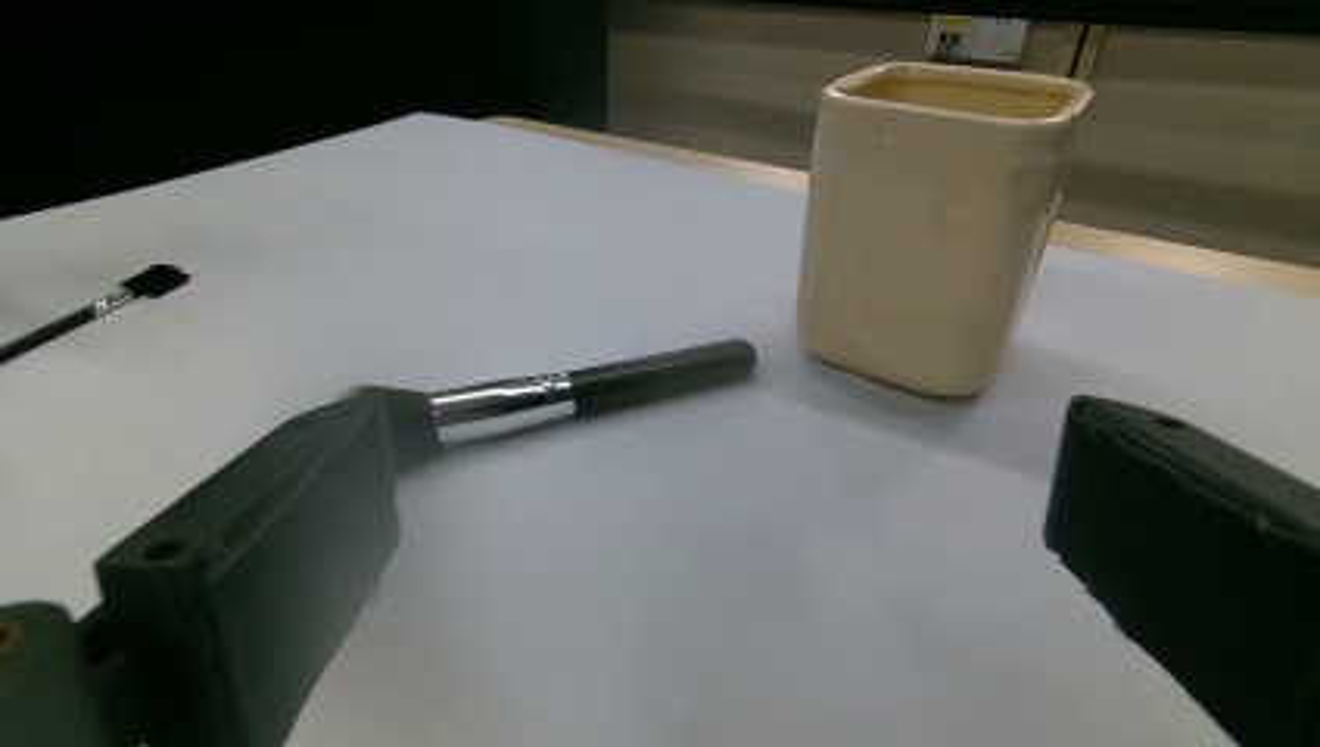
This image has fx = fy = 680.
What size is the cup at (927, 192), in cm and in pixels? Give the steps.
Real span ≈ 12.9 cm
Edges: (877, 377), (962, 68)
Span in the image = √((962 − 877)² + (377 − 68)²) = 320 px
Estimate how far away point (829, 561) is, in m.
0.201
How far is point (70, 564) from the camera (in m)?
0.205
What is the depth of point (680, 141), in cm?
176.9
